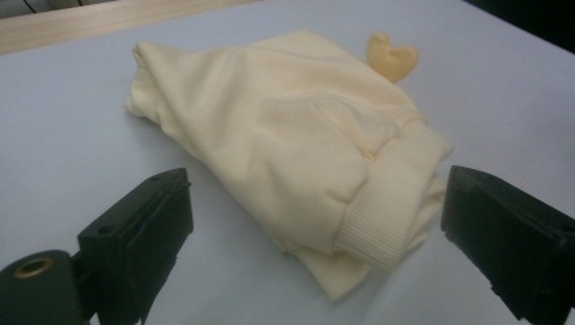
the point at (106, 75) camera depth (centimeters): 23.8
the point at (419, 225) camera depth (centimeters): 16.3
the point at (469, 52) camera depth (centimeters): 34.6
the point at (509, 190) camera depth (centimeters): 7.8
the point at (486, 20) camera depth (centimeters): 40.6
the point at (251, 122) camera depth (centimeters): 17.7
